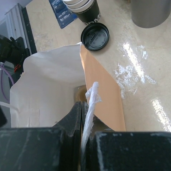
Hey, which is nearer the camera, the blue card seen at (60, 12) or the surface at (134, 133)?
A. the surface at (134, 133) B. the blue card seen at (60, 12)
A
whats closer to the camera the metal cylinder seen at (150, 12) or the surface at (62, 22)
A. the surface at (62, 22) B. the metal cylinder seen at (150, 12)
B
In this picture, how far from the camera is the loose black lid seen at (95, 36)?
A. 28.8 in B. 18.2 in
B
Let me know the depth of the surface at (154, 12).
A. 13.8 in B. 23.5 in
A
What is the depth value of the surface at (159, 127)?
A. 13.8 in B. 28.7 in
A
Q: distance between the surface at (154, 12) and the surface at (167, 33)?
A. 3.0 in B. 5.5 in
A
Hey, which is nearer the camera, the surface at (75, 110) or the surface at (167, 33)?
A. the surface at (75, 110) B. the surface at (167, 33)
A
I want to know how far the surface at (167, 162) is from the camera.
1.1 in
